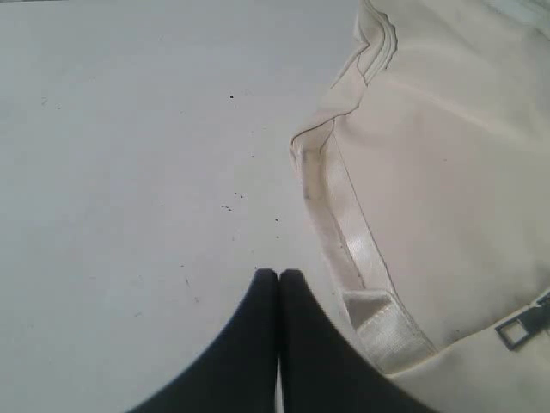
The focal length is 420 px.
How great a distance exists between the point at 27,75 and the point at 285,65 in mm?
291

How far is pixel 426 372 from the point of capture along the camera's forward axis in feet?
0.669

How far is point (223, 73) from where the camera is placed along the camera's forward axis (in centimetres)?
47.3

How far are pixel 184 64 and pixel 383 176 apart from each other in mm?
316

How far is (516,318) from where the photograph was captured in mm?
187

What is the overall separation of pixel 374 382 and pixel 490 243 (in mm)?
165

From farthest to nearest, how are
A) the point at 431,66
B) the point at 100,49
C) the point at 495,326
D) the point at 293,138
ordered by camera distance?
the point at 100,49 > the point at 293,138 > the point at 431,66 > the point at 495,326

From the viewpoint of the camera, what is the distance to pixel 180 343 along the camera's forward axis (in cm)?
23.9

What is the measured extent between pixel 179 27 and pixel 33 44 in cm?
18.3

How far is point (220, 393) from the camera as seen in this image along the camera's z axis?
6.3 centimetres

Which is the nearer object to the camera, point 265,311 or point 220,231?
point 265,311

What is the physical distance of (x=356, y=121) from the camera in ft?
1.026

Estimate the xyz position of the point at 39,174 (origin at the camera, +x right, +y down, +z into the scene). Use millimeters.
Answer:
(-193, -11, 351)

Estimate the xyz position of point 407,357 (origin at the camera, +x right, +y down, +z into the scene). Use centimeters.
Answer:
(6.6, 8.3, 20.9)

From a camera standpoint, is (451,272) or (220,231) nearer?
(451,272)

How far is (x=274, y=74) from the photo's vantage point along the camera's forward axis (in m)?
0.468

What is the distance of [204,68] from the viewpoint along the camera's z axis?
483mm
